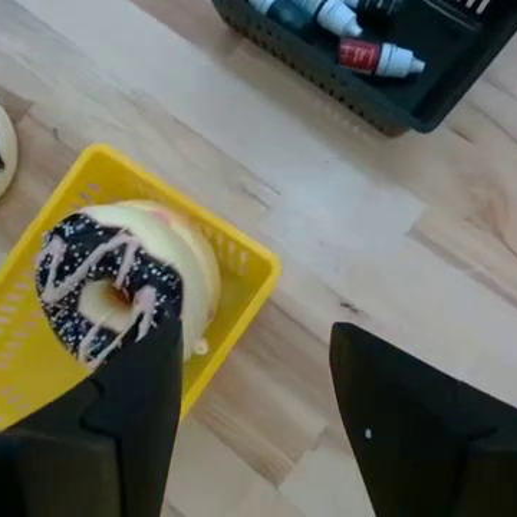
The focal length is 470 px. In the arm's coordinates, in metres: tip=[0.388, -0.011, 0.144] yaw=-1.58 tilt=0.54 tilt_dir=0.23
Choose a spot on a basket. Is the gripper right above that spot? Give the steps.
Basket: at (28, 352)
Spot straight below the gripper: (272, 338)
Gap right in the picture ≈ -0.141 m
Gap up in the picture ≈ -0.009 m
Picture right, in the arm's axes = (cos(yaw), sin(yaw)) = (cos(-1.58), sin(-1.58)) = (-0.009, -1.000)
Picture up, in the arm's axes = (-sin(yaw), cos(yaw)) = (1.000, -0.009)
Move = gap right × picture right + gap up × picture up = -0.141 × (-0.009, -1.000) + (-0.009) × (1.000, -0.009) = (-0.008, 0.141) m
New position = tip + move = (0.388, -0.011) + (-0.008, 0.141) = (0.380, 0.130) m
Length of the move = √((-0.008)² + 0.141²) = 0.141 m
Lined up (within 0.02 m)? 0.141 ≥ 0.02, so no
